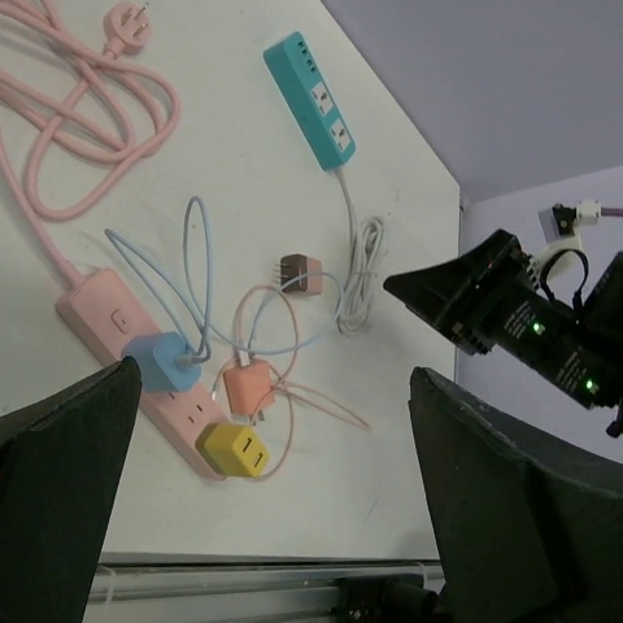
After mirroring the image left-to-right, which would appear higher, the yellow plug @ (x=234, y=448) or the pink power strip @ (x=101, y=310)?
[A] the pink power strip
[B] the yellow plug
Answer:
A
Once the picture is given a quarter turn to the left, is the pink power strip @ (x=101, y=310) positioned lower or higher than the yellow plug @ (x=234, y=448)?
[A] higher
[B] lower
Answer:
B
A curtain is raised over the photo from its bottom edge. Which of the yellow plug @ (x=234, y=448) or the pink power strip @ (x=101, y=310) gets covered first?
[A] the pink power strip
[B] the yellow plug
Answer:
B
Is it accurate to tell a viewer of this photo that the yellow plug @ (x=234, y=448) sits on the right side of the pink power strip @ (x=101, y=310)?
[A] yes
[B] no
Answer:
A
